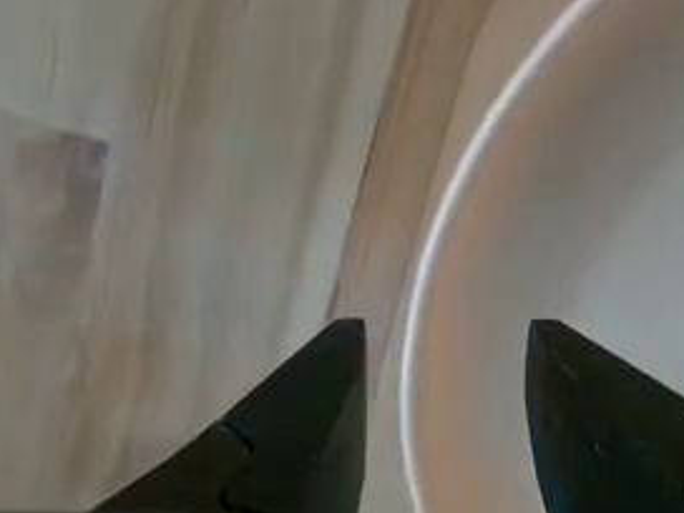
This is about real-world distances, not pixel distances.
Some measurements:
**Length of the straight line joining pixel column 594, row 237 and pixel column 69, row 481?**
around 117 millimeters

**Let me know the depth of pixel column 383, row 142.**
around 143 millimeters

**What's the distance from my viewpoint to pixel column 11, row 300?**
around 159 millimeters

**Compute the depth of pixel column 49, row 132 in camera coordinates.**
around 147 millimeters

